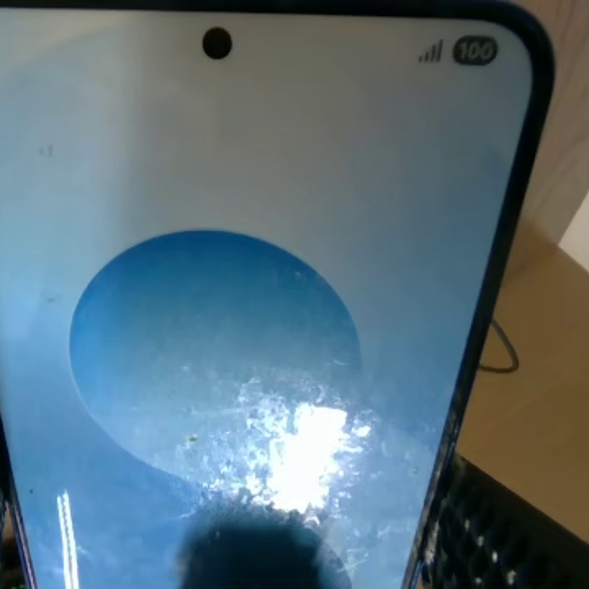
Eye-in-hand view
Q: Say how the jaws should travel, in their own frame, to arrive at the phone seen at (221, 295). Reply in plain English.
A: The move is 0.0 inches to the right, 1.6 inches up and 0.3 inches back.
